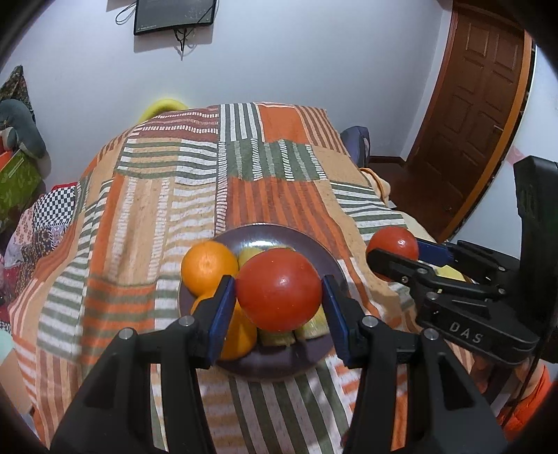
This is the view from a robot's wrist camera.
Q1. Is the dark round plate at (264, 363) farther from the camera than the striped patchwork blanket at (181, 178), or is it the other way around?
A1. the striped patchwork blanket

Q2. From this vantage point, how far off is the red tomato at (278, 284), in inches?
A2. roughly 4.0 in

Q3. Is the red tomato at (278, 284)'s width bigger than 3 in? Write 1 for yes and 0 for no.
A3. 0

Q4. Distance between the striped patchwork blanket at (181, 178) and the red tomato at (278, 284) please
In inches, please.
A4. roughly 12.3 in

